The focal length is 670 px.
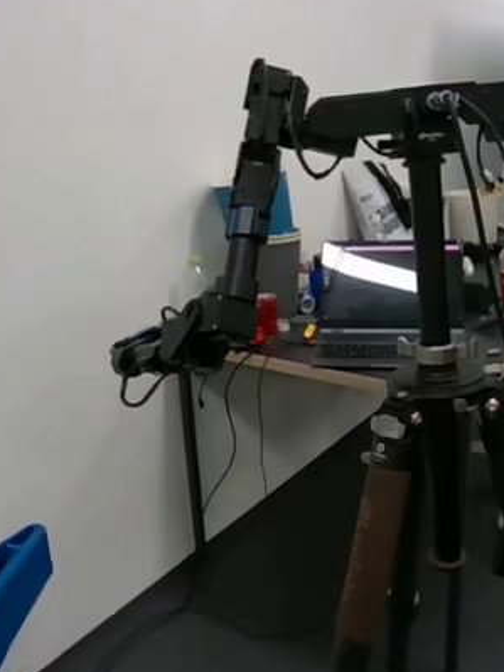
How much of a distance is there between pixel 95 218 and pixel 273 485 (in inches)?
43.45

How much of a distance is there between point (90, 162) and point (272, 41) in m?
0.763

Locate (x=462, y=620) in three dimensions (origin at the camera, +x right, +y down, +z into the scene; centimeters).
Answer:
(54.0, 73.0, 164.7)

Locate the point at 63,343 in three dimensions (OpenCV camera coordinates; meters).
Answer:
(-0.412, 0.017, 1.485)

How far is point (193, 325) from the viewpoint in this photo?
622 mm

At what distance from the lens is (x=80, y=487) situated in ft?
5.135

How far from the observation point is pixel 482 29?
314.5 cm

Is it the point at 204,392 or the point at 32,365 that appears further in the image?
the point at 204,392

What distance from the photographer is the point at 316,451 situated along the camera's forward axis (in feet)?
7.822

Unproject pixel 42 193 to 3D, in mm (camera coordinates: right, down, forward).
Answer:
(-429, -293, 1400)

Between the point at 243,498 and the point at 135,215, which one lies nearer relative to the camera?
the point at 135,215

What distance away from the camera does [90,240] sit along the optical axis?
1.509 m

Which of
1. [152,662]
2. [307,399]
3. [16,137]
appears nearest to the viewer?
[16,137]

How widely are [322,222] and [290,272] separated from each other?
568mm

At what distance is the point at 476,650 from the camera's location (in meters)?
1.545

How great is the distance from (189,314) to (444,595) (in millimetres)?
1440

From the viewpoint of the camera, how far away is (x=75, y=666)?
1561 mm

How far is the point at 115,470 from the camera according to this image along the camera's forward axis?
165.0 cm

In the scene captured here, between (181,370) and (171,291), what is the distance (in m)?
1.063

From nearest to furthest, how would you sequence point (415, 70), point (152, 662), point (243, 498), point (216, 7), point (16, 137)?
1. point (16, 137)
2. point (152, 662)
3. point (216, 7)
4. point (243, 498)
5. point (415, 70)

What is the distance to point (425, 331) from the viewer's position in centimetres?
67.0

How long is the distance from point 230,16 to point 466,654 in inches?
67.93
